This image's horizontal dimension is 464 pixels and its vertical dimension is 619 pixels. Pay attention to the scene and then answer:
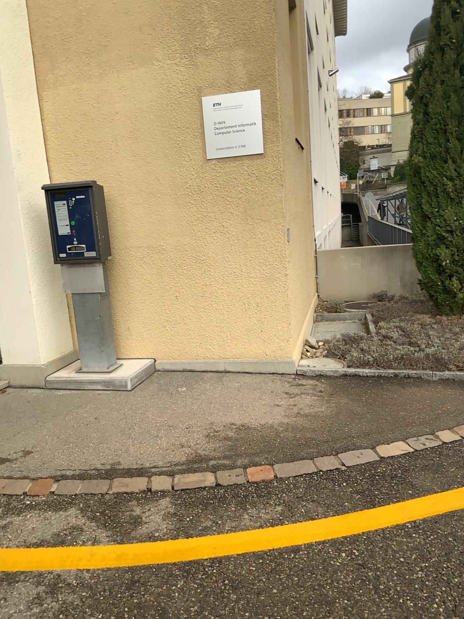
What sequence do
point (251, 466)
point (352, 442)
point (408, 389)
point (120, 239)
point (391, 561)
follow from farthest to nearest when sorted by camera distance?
1. point (120, 239)
2. point (408, 389)
3. point (352, 442)
4. point (251, 466)
5. point (391, 561)

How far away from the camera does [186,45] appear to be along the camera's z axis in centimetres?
434

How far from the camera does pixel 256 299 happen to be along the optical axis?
15.1ft

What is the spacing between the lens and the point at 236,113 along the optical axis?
171 inches

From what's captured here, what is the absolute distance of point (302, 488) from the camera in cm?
286

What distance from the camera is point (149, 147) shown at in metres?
4.55

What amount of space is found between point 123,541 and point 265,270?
8.73ft

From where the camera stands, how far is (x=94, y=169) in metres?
4.70

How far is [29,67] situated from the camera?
4512 millimetres

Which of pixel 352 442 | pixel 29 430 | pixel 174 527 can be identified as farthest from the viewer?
pixel 29 430

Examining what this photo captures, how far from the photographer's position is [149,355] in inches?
193

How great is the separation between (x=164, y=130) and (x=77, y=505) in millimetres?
3132

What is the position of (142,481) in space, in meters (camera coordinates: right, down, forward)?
(-0.51, 1.03, 2.97)

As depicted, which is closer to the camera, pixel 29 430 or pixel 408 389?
pixel 29 430

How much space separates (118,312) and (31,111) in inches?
76.0

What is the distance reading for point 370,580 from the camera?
2129mm

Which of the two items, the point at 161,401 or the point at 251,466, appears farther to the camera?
the point at 161,401

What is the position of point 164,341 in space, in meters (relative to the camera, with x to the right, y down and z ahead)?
(-0.63, 0.36, 4.84)

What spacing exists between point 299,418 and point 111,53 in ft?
11.4

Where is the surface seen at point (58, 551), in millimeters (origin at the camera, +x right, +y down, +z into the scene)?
(-764, 1097, 2268)

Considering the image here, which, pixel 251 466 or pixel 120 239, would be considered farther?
pixel 120 239

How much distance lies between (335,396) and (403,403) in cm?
52

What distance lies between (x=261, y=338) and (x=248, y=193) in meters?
1.30
